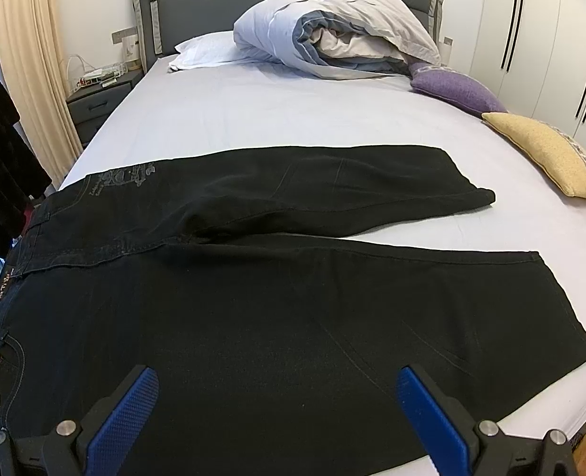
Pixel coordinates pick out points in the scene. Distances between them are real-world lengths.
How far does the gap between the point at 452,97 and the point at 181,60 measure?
45.86 inches

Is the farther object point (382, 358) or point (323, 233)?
point (323, 233)

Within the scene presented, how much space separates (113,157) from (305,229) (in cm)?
40.6

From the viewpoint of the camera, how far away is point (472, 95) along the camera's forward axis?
33.91 inches

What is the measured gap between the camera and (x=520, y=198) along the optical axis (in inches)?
19.07

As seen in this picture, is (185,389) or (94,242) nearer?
(185,389)

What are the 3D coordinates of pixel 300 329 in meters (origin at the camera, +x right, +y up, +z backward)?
(0.006, -0.074, -0.229)

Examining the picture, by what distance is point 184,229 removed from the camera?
28.7 centimetres

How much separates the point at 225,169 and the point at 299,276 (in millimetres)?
196

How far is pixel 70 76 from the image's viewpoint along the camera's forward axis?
1.353 metres

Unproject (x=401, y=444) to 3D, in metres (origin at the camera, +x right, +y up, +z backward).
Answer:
(0.085, -0.151, -0.169)

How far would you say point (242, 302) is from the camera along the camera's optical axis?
0.791 ft

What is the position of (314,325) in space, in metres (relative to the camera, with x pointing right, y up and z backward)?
(0.018, -0.072, -0.234)

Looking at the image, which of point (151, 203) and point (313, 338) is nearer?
point (313, 338)

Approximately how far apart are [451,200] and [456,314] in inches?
8.39

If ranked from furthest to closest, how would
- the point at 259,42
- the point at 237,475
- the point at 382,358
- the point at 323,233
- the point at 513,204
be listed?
the point at 259,42
the point at 513,204
the point at 323,233
the point at 382,358
the point at 237,475

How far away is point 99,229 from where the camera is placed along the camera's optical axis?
0.939 ft

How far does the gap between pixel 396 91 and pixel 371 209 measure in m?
0.775

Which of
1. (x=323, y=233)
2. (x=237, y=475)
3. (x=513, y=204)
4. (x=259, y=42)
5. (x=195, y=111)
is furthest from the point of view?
(x=259, y=42)

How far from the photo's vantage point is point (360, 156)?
0.441 m

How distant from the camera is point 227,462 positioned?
152 millimetres

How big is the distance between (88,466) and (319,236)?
0.948ft

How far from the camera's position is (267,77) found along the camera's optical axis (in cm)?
84.3
